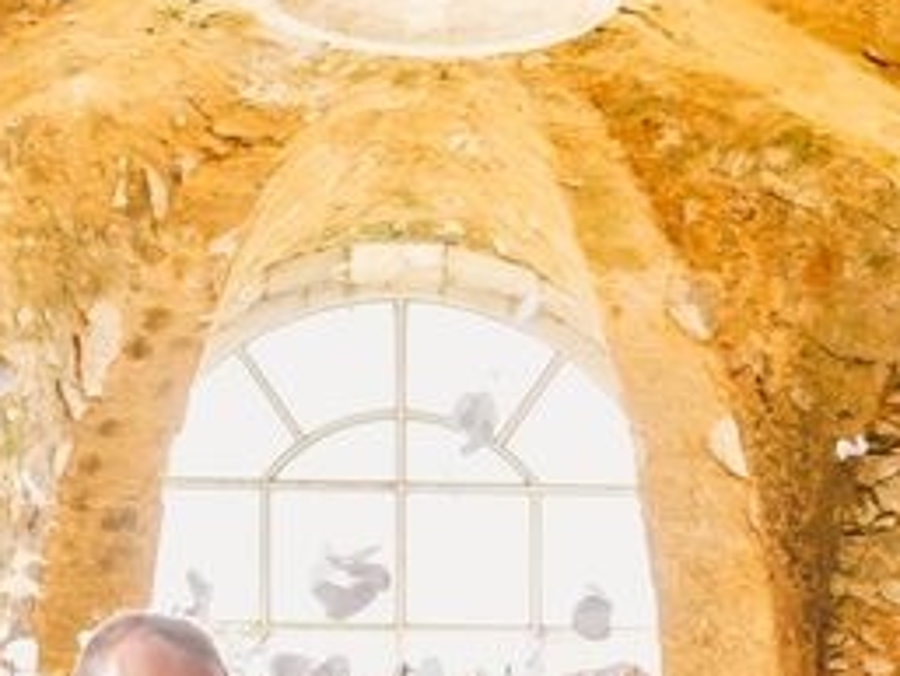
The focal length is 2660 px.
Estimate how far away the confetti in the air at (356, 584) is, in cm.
430.5
